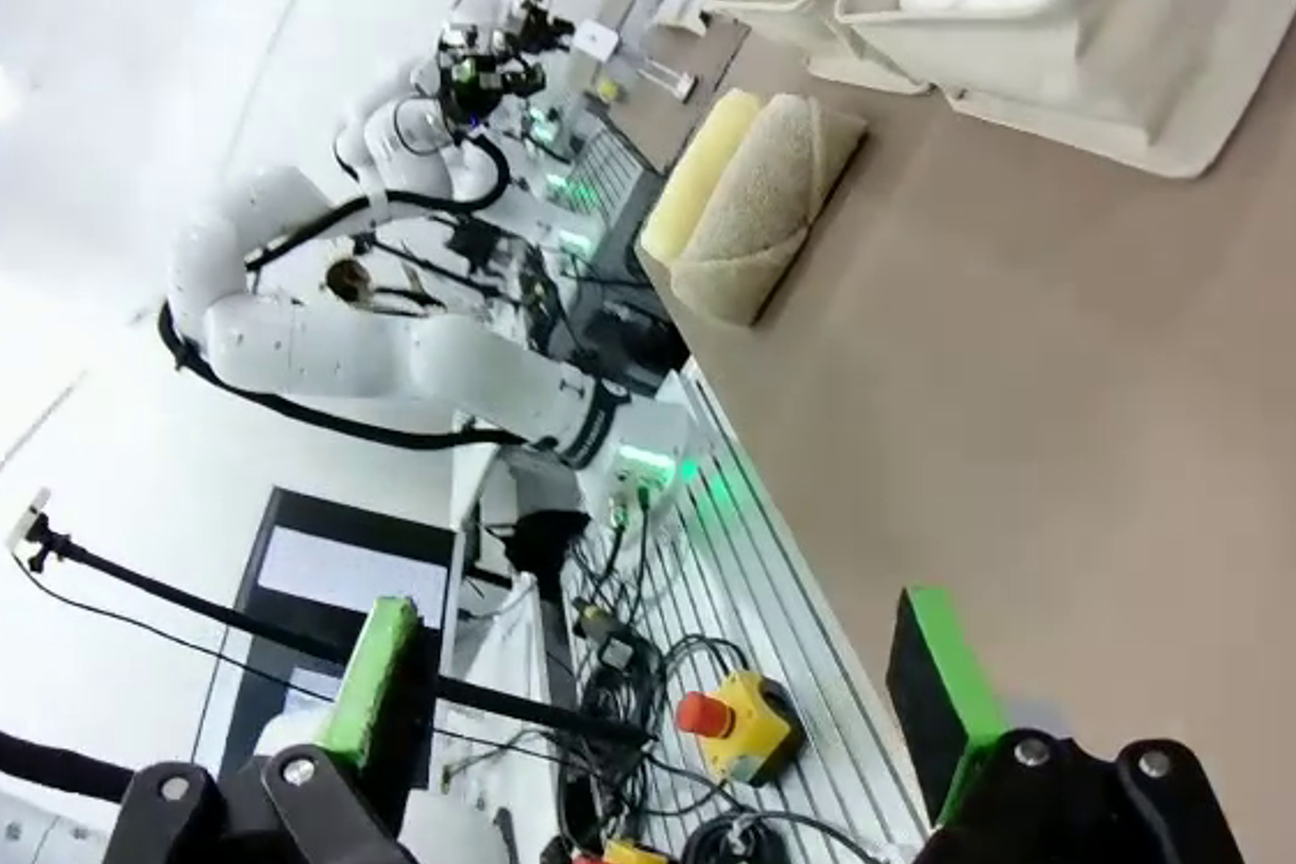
length estimate for the beige terry-cloth towel at (764, 208) ... 20.8 centimetres
grip width for the beige terry-cloth towel at (764, 208) ... 8.8 centimetres
the beige terry-cloth towel at (764, 208) distance from lens ... 69.7 centimetres
